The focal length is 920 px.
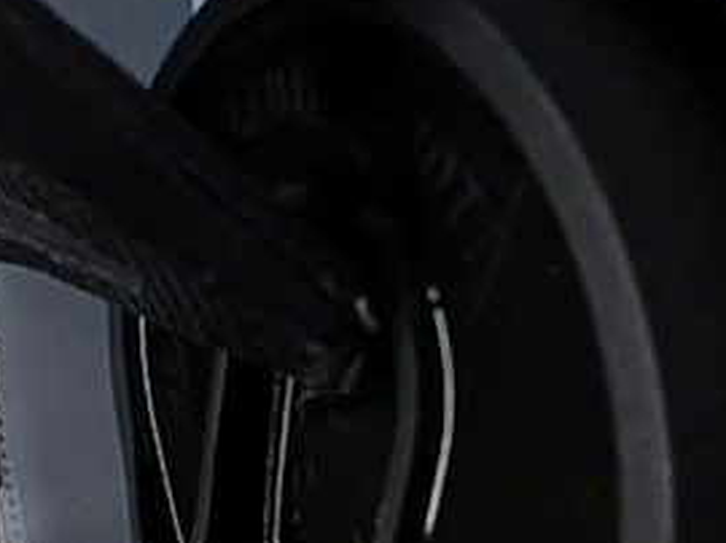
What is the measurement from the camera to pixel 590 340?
0.048 metres

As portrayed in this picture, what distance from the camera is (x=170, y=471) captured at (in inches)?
3.37

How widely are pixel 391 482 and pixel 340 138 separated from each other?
0.024 meters

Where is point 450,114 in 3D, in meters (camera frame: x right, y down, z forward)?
(0.005, -0.010, 0.055)

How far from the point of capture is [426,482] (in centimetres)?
5.9

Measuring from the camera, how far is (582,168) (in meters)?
0.047

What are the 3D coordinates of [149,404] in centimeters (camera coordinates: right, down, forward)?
(-2.1, 1.3, 8.7)

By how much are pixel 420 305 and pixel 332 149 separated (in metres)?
0.015

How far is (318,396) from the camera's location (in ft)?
0.233

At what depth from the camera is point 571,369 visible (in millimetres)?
50

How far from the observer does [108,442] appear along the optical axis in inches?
17.01

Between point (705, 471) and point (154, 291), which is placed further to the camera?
point (154, 291)

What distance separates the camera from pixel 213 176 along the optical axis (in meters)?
0.057

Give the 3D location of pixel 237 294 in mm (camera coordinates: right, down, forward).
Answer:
(-8, 2, 58)

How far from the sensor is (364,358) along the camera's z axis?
0.208ft

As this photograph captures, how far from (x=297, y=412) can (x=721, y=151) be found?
0.134 ft

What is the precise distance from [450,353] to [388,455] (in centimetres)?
1.0
